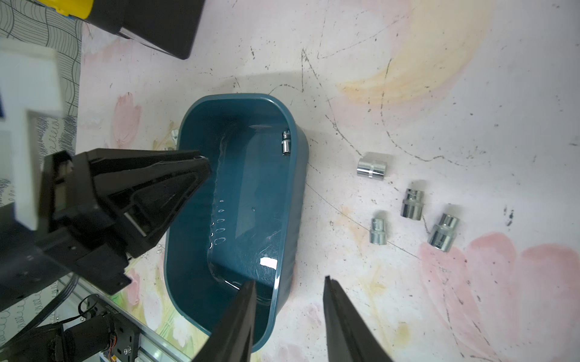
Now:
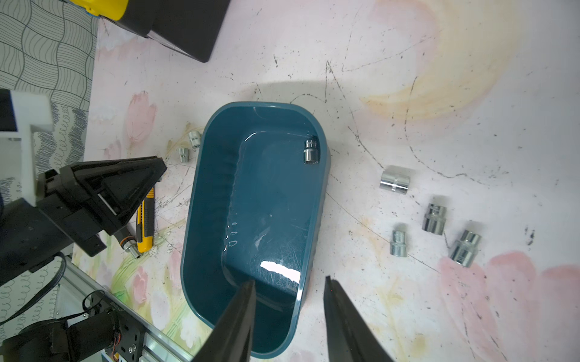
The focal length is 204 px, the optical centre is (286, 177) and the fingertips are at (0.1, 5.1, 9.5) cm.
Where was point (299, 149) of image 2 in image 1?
[278, 141]
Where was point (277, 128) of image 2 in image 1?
[257, 121]
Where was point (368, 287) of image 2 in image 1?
[350, 277]
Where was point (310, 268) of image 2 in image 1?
[293, 261]
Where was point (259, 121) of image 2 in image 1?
[238, 115]
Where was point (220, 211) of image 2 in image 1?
[203, 209]
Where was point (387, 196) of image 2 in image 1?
[366, 184]
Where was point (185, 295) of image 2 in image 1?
[170, 294]
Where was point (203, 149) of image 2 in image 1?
[180, 145]
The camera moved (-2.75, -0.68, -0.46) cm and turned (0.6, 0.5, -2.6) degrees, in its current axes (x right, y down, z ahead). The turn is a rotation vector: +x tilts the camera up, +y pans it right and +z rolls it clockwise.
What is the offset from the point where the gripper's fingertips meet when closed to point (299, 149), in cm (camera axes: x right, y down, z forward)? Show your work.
In image 1: (278, 141)
Lens distortion: small
Without the rotation = (278, 141) rotated by (-0.6, -0.5, 2.6) degrees = (278, 143)
Parallax in x = 278 - 299 = -21 px
Pixels from centre = 278 - 286 = -8 px
Depth = (focal length * move right - pixels from centre * move ahead) / parallax = (204 * (-2.75) - (-8) * (-0.46)) / (-21) = (-561 - 3.68) / (-21) = -564.68 / (-21) = 26.9 cm
Right of the camera ~ 1.7 cm
Down from the camera ~ -3.5 cm
From the fingertips = (right, down, depth) - fingertips = (1.7, -3.5, 26.9) - (0.1, 5.1, 9.5) = (1.6, -8.6, 17.4) cm
Is that point where the fingertips would close? no
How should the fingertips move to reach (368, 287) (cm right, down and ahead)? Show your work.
In image 1: (350, 277)
Lens distortion: small
Without the rotation = (350, 277) rotated by (-0.6, -0.5, 2.6) degrees = (344, 282)
Parallax in x = 344 - 368 = -24 px
Pixels from centre = 344 - 286 = 58 px
Depth = (focal length * move right - pixels from centre * move ahead) / parallax = (204 * (-2.75) - 58 * (-0.46)) / (-24) = (-561 - (-26.68)) / (-24) = -534.32 / (-24) = 22.3 cm
Right of the camera ~ 8.9 cm
Down from the camera ~ 11.3 cm
From the fingertips = (right, down, depth) - fingertips = (8.9, 11.3, 22.3) - (0.1, 5.1, 9.5) = (8.8, 6.2, 12.8) cm
Is that point where the fingertips would close? no
